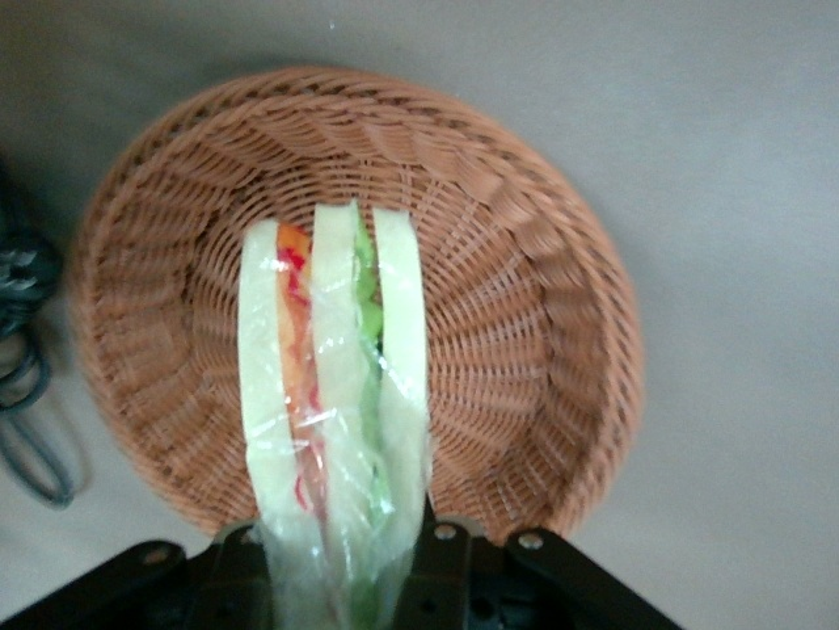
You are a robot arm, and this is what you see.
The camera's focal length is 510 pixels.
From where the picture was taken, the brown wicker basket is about twenty-eight centimetres away.
